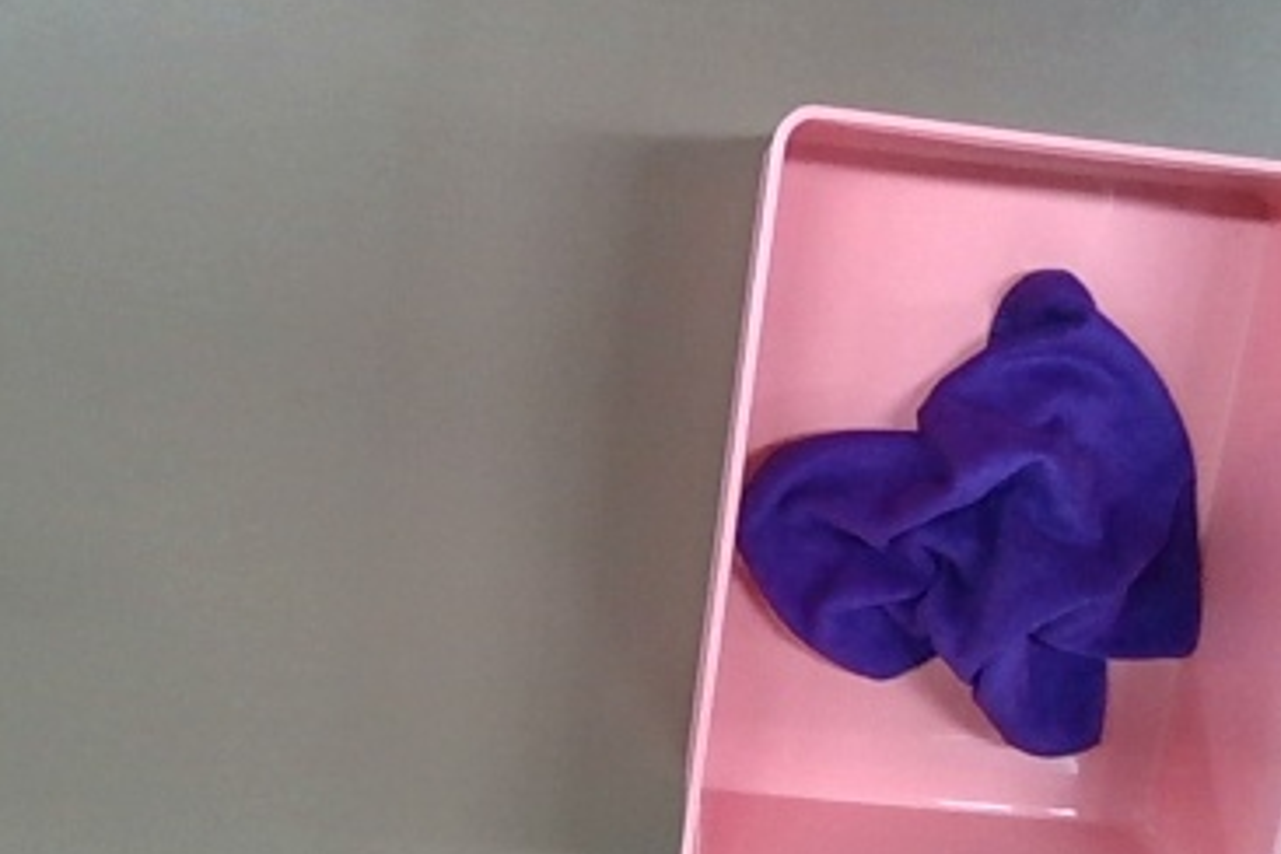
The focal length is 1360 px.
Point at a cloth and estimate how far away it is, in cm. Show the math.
Position in the image: (992, 519)
Endpoints: (837, 664), (1185, 423)
Apparent span = √((1185 − 837)² + (664 − 423)²) = 423 px
True span ≈ 18.2 cm
Depth = focal length × true span / apparent span = 1360 × 18.2 / 423 = 58.5 cm
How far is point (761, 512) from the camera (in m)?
0.596
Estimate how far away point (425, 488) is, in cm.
59.3
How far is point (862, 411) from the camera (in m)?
0.593
